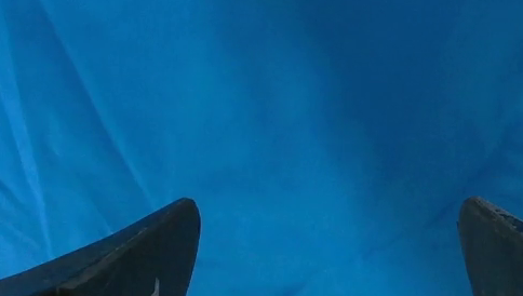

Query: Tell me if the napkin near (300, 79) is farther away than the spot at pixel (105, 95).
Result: no
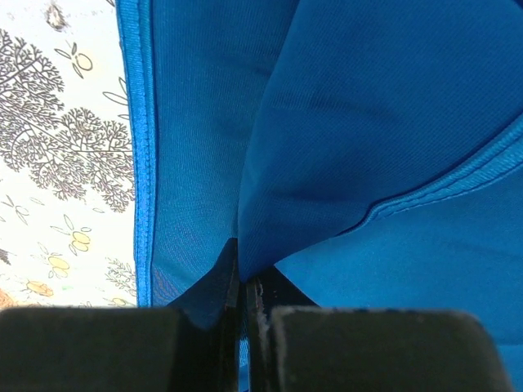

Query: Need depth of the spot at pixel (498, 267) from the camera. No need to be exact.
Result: Roughly 140 mm.
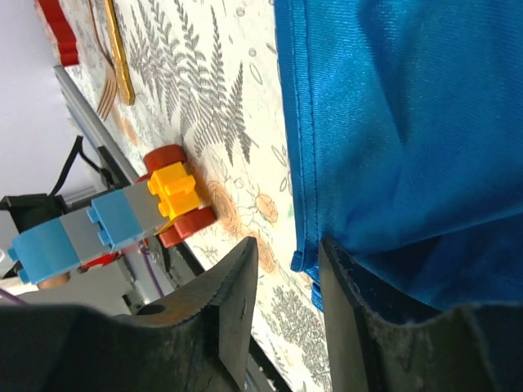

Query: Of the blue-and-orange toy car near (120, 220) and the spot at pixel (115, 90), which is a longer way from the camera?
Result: I'd go with the spot at pixel (115, 90).
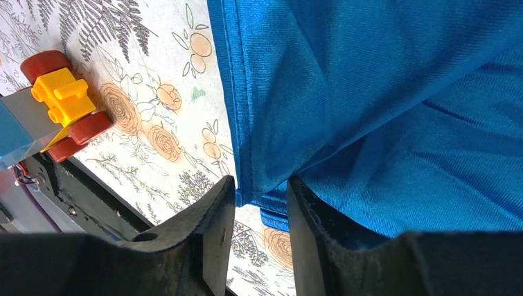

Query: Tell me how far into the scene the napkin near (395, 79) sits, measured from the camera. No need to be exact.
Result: Estimated at 98 mm.
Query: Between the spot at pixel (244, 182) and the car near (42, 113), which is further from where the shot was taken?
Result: The car near (42, 113).
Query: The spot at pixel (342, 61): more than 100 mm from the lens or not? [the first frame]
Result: yes
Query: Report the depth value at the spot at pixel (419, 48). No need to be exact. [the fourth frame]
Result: Roughly 90 mm from the viewpoint.
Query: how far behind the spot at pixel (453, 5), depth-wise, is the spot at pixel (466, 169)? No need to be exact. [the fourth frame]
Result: The spot at pixel (466, 169) is 21 mm farther back.
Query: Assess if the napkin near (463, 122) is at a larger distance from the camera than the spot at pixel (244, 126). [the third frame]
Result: no
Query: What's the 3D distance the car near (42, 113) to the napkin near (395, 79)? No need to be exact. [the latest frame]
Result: roughly 208 mm
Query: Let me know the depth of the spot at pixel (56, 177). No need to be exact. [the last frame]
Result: Its depth is about 358 mm.
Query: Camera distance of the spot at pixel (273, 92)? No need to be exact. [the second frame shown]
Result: 102 mm or so.
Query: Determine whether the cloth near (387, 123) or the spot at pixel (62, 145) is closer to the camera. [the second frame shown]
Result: The cloth near (387, 123) is closer to the camera.
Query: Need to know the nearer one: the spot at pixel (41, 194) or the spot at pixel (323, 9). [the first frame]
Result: That would be the spot at pixel (323, 9).
